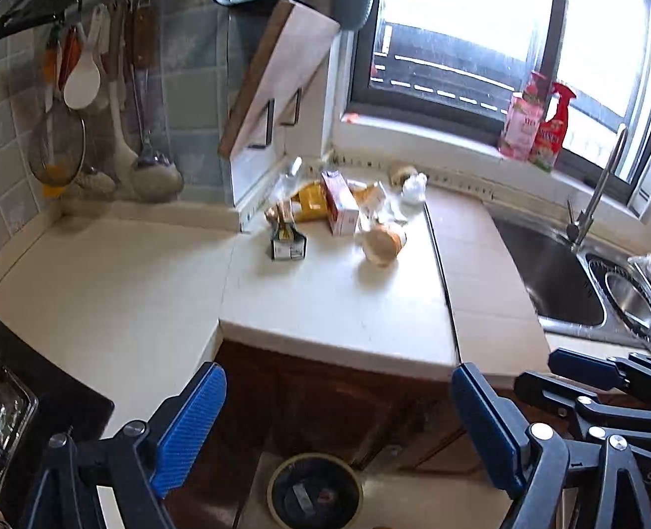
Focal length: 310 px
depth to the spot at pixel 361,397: 0.433 m
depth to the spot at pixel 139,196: 0.468 m
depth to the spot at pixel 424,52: 0.685 m
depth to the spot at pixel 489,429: 0.073 m
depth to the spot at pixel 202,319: 0.360 m
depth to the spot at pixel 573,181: 0.684 m
